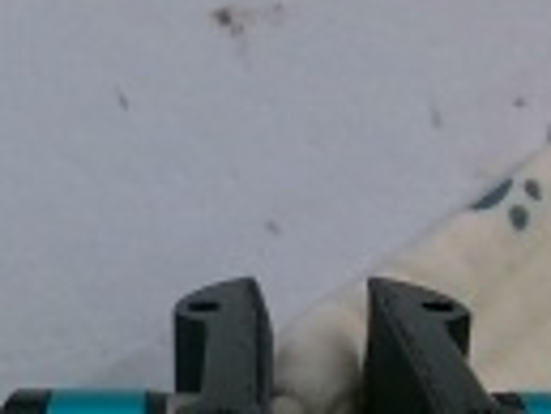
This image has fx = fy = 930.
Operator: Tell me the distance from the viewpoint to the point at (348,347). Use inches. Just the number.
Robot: 4.1
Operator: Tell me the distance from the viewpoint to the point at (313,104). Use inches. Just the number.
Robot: 6.2
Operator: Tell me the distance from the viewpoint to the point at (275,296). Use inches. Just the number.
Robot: 5.2
